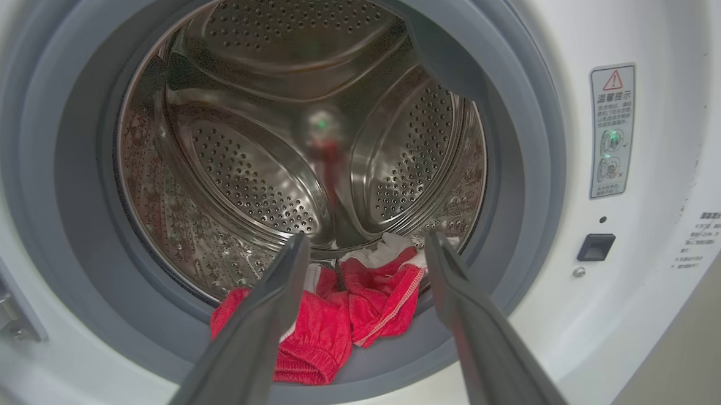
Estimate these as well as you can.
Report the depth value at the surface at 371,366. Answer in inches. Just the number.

10.3

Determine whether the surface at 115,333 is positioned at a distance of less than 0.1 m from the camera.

No.

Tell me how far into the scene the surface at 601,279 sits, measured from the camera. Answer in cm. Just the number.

21.4

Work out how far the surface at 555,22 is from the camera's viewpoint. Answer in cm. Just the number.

13.3

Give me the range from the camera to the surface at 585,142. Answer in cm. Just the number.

16.5

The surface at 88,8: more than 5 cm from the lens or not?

Yes.

